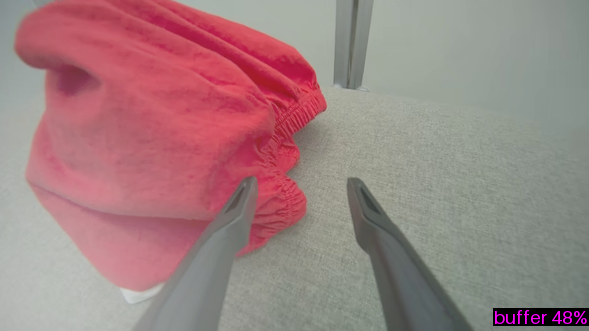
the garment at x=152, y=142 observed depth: 8.4 centimeters
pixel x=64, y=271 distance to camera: 14.2 centimeters
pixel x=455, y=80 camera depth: 49.7 centimeters
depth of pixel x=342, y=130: 22.5 centimeters
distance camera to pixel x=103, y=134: 8.1 centimeters
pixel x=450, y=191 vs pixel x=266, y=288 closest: Pixel x=266, y=288
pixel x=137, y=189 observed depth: 8.7 centimeters
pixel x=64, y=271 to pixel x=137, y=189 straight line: 12.3 centimeters
